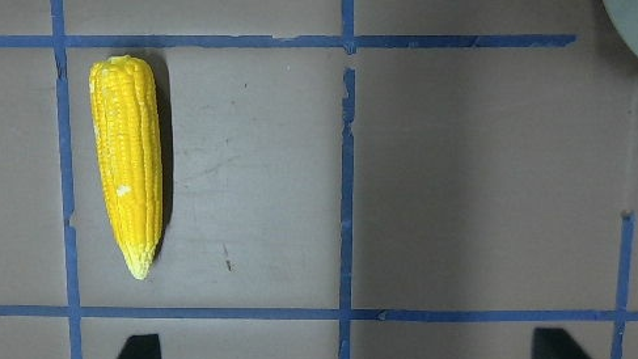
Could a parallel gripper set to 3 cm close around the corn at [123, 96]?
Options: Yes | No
No
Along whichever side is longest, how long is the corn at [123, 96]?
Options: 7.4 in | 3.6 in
7.4 in
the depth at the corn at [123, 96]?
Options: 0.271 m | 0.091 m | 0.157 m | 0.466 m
0.466 m
